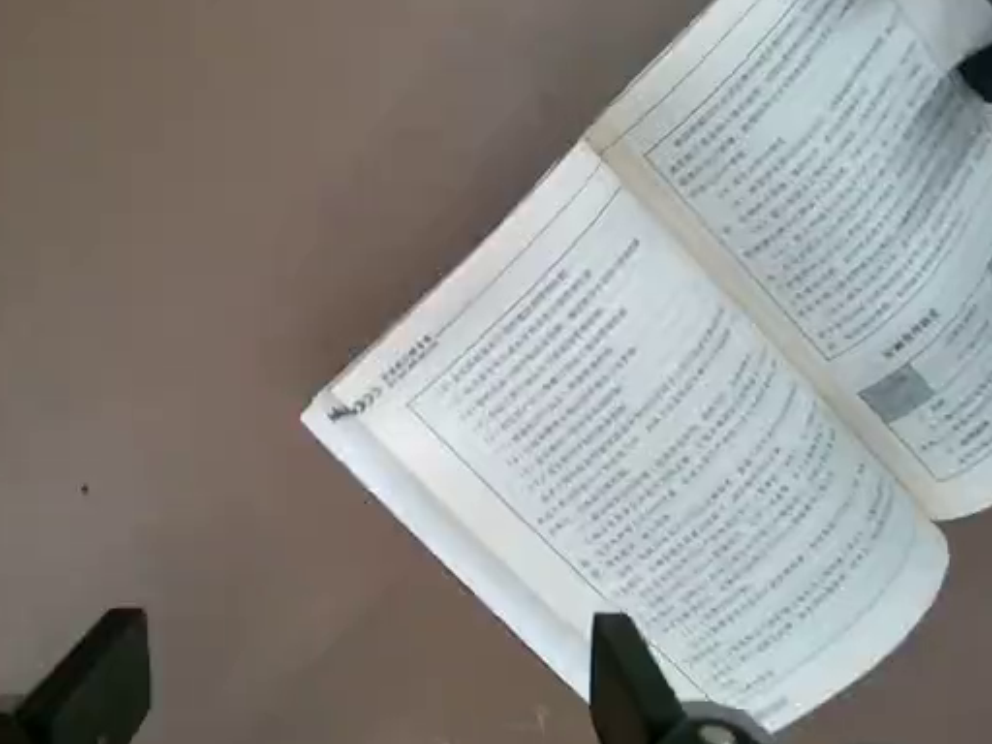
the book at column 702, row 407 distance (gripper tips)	18.5 cm
